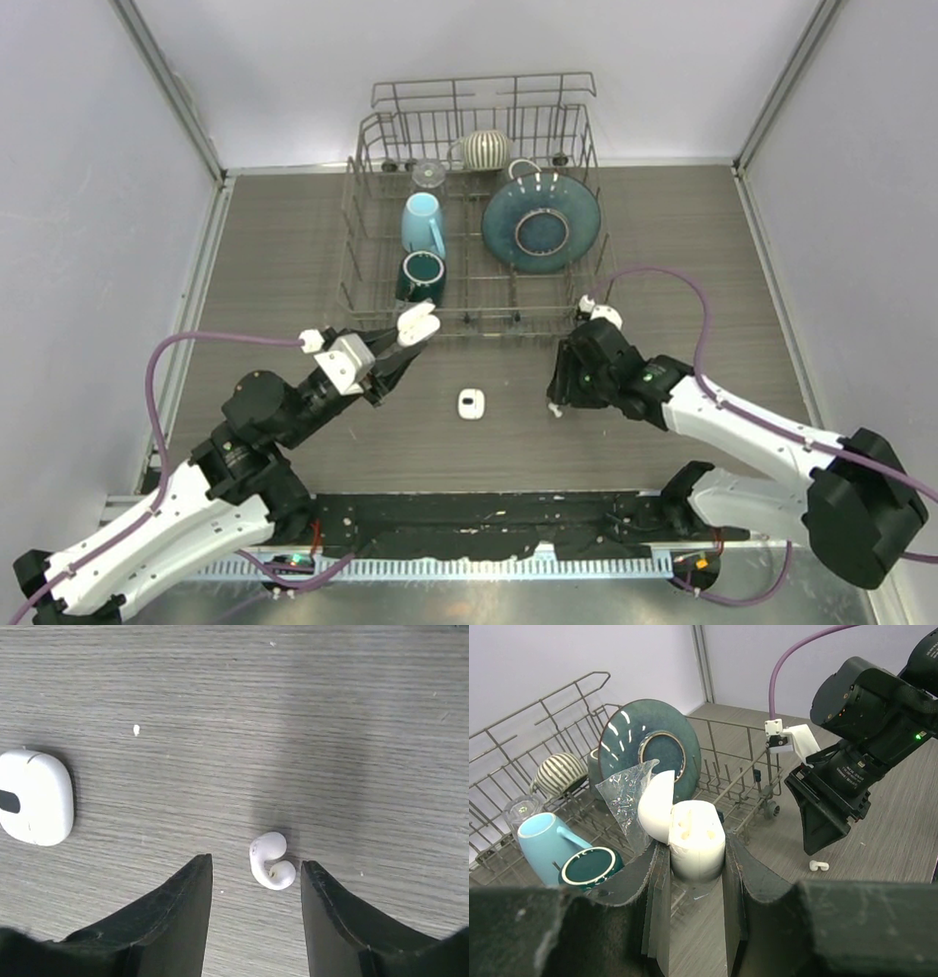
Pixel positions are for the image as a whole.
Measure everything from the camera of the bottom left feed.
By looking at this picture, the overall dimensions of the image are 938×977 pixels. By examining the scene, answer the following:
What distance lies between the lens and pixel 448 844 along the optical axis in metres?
0.16

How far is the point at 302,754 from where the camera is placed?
175 mm

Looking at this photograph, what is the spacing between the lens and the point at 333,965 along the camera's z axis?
3.09 inches

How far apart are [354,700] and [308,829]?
62mm

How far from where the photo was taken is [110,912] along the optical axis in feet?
0.81

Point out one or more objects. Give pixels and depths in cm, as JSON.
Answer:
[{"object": "closed white rounded-square case", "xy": [32, 797], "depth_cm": 21.4}, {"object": "tiny glossy white curved earbud", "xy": [260, 859], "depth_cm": 17.7}, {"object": "grey wood-grain desk", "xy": [439, 735], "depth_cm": 15.2}]

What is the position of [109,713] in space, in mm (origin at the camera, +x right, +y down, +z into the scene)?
(-65, -45, 209)

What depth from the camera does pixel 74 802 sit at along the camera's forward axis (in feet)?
0.77

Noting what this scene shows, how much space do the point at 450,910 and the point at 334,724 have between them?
0.326 feet

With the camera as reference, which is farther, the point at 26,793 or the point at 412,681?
the point at 26,793

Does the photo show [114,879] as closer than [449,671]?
No

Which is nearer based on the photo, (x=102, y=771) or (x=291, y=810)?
(x=291, y=810)

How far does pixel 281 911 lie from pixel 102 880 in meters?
0.12

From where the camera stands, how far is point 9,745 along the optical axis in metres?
0.24

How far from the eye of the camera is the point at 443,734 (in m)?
0.15

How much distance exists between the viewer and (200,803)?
202mm

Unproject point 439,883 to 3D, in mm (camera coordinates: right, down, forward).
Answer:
(92, 37, 166)
